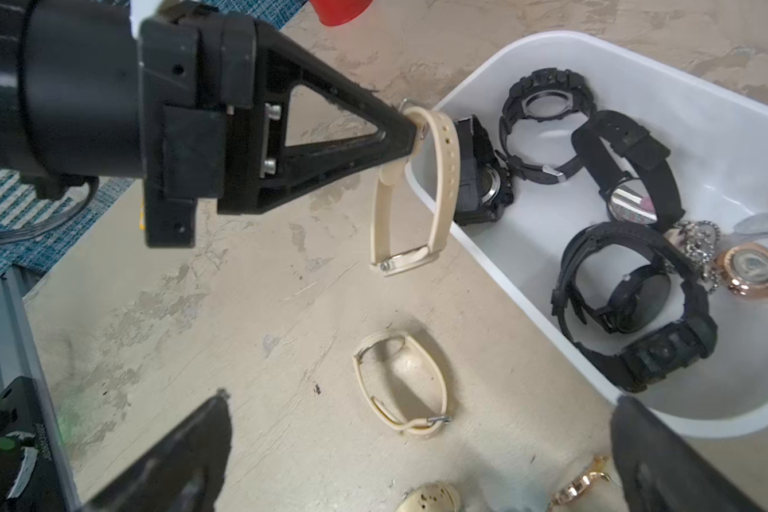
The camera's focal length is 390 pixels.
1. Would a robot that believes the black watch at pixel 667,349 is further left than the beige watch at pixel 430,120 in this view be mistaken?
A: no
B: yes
B
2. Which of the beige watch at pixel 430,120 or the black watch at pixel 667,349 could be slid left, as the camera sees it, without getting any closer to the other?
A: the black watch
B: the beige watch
B
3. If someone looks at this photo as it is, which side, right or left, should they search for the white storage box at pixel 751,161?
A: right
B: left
A
